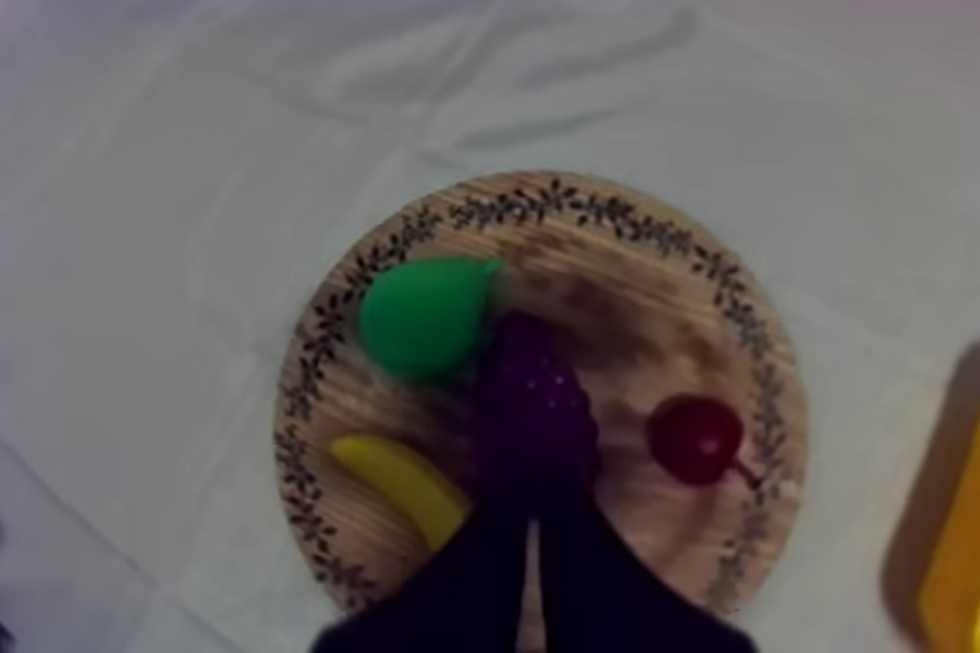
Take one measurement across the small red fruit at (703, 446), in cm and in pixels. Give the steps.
True size: about 4.5 cm
Edge pixels: (701, 485), (706, 399)
Size in the image = sqrt((706 - 701)^2 + (485 - 399)^2) = 86 px
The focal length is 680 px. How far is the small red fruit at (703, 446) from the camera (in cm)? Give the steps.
Distance from the camera = focal length * true size / size in the image = 680 * 4.5 / 86 = 35.6 cm
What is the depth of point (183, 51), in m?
0.438
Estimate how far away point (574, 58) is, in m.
0.431
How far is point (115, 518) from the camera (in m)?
0.363
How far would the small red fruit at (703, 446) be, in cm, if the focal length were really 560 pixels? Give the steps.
Distance from the camera = focal length * true size / size in the image = 560 * 4.5 / 86 = 29.3 cm
